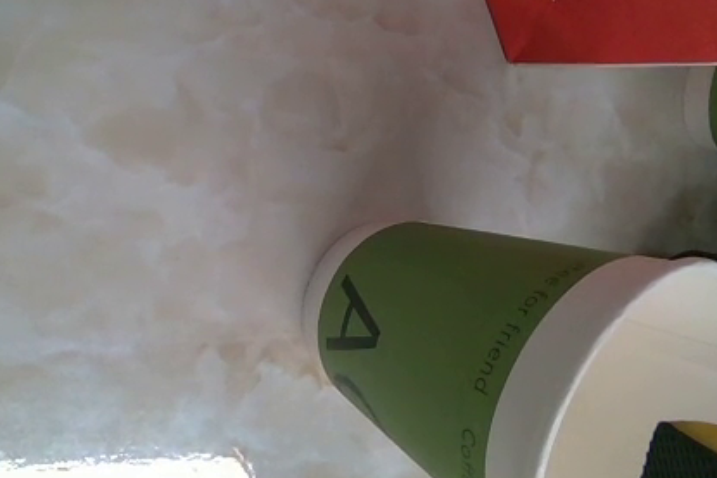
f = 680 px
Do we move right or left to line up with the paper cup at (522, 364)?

right

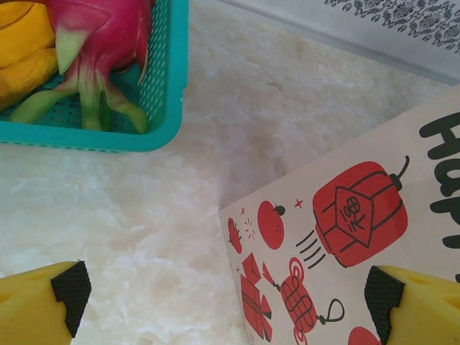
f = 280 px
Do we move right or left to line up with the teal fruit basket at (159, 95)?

left

